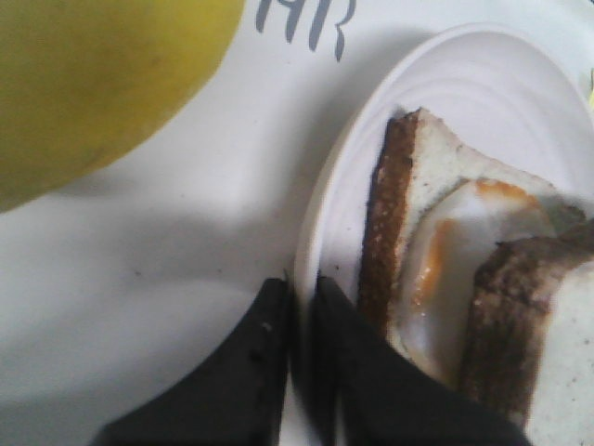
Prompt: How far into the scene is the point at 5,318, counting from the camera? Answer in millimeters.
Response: Estimated at 100 mm.

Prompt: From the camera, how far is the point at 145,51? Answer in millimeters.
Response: Looks like 93 mm.

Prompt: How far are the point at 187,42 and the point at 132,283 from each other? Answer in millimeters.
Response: ~61 mm

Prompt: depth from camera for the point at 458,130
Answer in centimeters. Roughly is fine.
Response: Looks like 19 cm.

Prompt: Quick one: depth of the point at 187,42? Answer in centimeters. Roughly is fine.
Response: About 10 cm.

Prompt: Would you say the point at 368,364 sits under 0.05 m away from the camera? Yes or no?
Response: no

